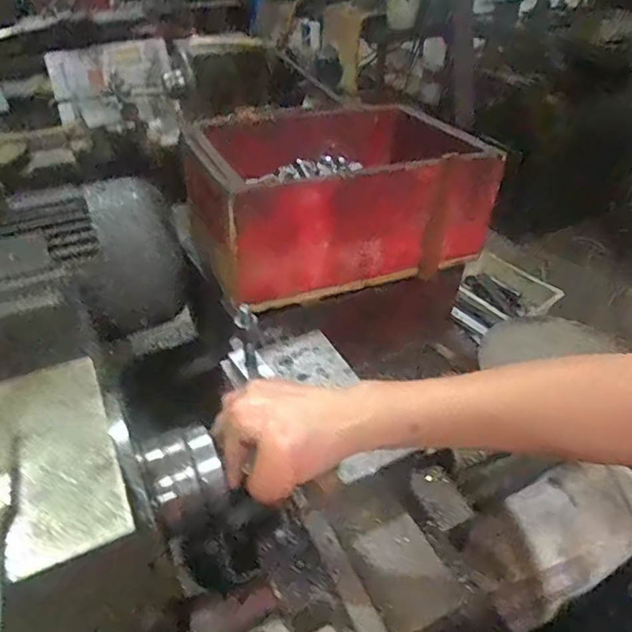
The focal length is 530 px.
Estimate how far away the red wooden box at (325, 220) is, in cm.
72.6
